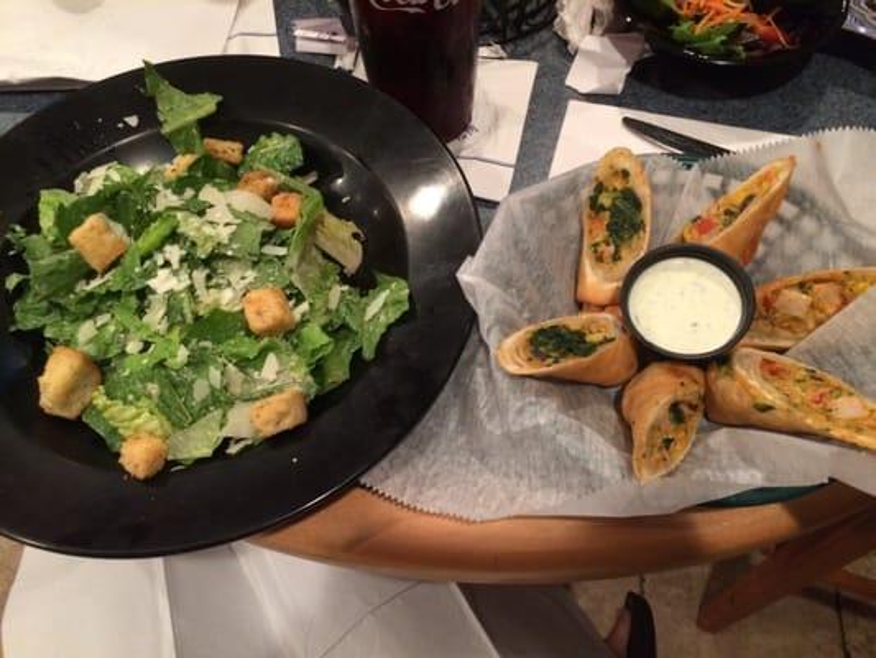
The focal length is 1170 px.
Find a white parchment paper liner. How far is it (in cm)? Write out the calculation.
Location: (585, 425)
Opposite edges: (383, 494), (871, 213)
Size in the image = √((871 - 383)² + (494 - 213)²) = 563 px
Actual size ≈ 28.9 cm
Depth = focal length × actual size / size in the image = 1170 × 28.9 / 563 = 60.1 cm
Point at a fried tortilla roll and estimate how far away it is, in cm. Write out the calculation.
Location: (613, 226)
Opposite edges: (597, 305), (627, 148)
Size in the image = √((627 - 597)² + (305 - 148)²) = 160 px
Actual size ≈ 8.6 cm
Depth = focal length × actual size / size in the image = 1170 × 8.6 / 160 = 62.9 cm
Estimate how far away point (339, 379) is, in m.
0.626
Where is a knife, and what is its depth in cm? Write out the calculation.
Location: (674, 139)
Opposite edges: (622, 122), (732, 152)
Size in the image = √((732 - 622)² + (152 - 122)²) = 114 px
Actual size ≈ 6.9 cm
Depth = focal length × actual size / size in the image = 1170 × 6.9 / 114 = 70.8 cm
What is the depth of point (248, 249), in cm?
66.3
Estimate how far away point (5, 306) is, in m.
0.660
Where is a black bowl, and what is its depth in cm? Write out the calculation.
Location: (709, 259)
Opposite edges: (622, 287), (756, 305)
Size in the image = √((756 - 622)² + (305 - 287)²) = 135 px
Actual size ≈ 7.1 cm
Depth = focal length × actual size / size in the image = 1170 × 7.1 / 135 = 61.5 cm
